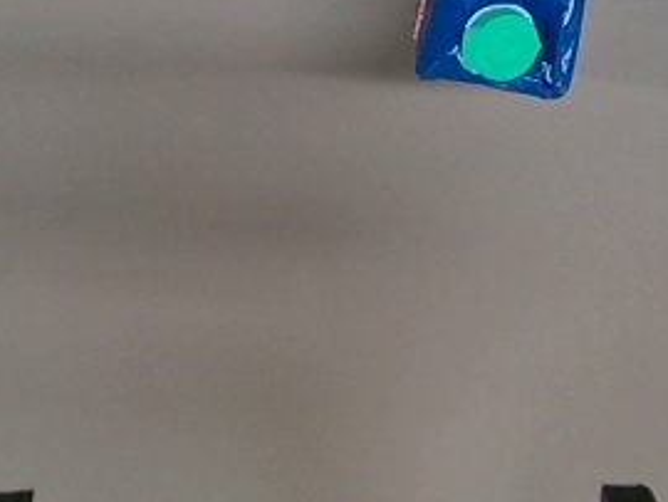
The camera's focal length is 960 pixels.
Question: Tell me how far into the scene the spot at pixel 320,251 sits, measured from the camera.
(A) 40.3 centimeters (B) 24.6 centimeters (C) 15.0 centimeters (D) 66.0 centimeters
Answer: (D) 66.0 centimeters

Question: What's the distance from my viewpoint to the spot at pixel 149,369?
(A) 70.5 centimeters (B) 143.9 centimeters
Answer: (A) 70.5 centimeters

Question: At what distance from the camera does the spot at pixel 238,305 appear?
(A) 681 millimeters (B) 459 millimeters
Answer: (A) 681 millimeters

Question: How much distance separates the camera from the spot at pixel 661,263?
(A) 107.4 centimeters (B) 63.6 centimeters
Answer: (B) 63.6 centimeters

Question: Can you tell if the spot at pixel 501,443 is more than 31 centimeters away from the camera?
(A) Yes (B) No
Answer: (A) Yes

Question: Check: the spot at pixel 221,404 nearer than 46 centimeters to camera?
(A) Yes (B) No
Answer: (B) No

